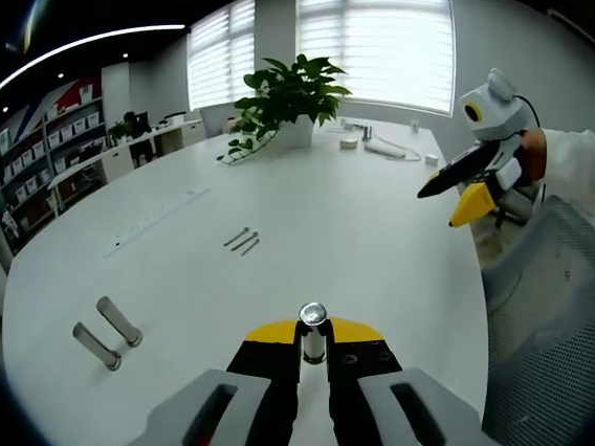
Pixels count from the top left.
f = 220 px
Input: What's the distance from my viewpoint to the spot at pixel x=403, y=156?
Output: 70.6 cm
Input: Depth reading at the spot at pixel x=427, y=330?
Output: 18.5 cm
Input: What's the depth to the spot at pixel x=342, y=125?
Output: 130.7 cm
Input: Distance, the spot at pixel x=135, y=228 to the spot at pixel x=149, y=101?
Output: 547.4 cm
Input: how far between the spot at pixel x=403, y=156 and the spot at pixel x=452, y=124
Output: 170.6 cm
Input: Which has the larger depth value, the spot at pixel x=452, y=124 or the spot at pixel x=135, y=228?
Output: the spot at pixel x=452, y=124
